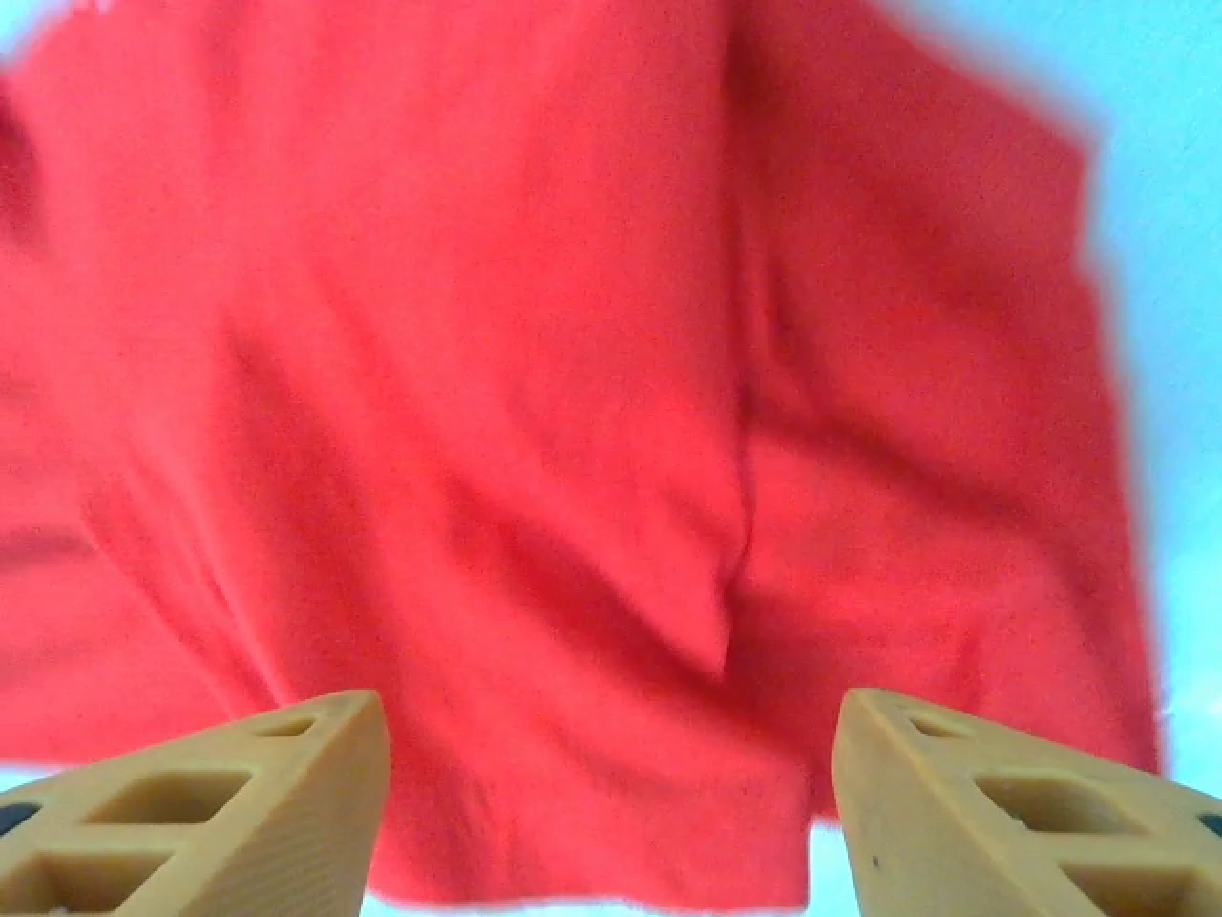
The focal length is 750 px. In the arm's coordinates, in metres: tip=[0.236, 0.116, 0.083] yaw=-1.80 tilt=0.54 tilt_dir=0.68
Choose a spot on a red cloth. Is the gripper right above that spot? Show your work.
Red cloth: at (600, 381)
Where the gripper would land: (763, 569)
Offset right in the picture ≈ -0.035 m
Offset up in the picture ≈ 0.039 m
Picture right, in the arm's axes = (cos(yaw), sin(yaw)) = (cos(-1.80), sin(-1.80)) = (-0.227, -0.974)
Picture up, in the arm's axes = (-sin(yaw), cos(yaw)) = (0.974, -0.227)
Move = offset right * picture right + offset up * picture up = -0.035 * (-0.227, -0.974) + 0.039 * (0.974, -0.227) = (0.046, 0.025) m
New position = tip + move = (0.236, 0.116) + (0.046, 0.025) = (0.282, 0.141) m
Length of the move = sqrt(0.046^2 + 0.025^2) = 0.052 m
Lined up (within 0.02 m)? 0.052 >= 0.02, so no
